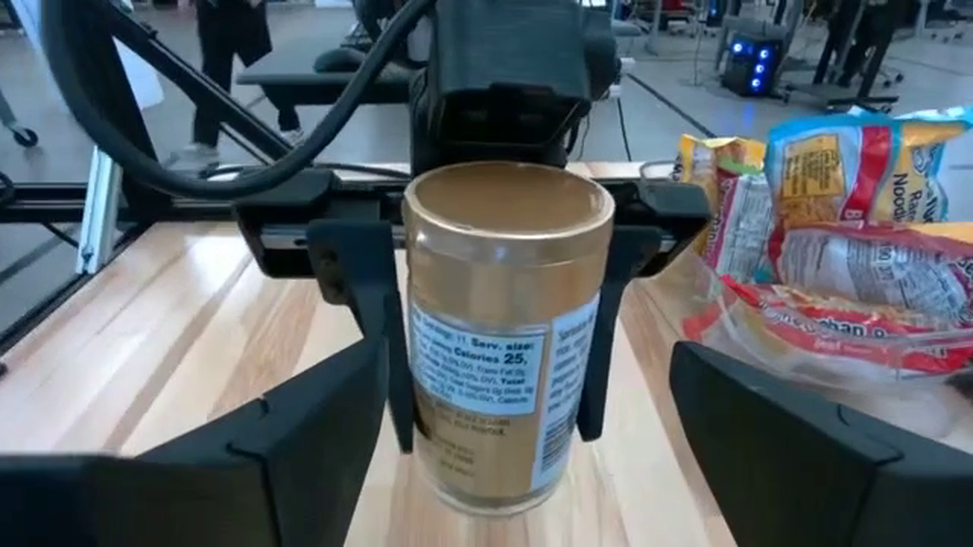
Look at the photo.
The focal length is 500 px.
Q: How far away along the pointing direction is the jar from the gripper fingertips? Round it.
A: 2 cm.
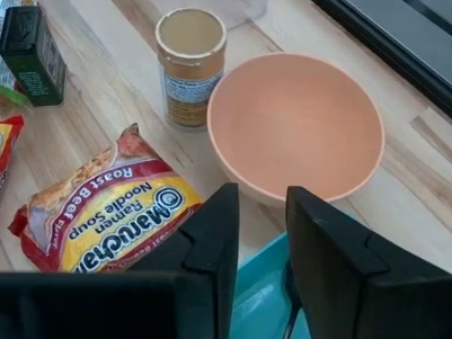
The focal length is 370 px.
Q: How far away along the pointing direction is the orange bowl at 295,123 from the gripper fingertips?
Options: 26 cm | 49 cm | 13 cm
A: 26 cm
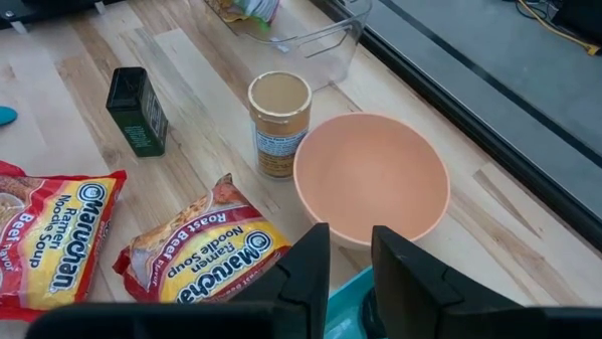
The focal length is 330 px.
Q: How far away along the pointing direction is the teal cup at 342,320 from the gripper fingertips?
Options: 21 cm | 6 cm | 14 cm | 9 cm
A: 14 cm
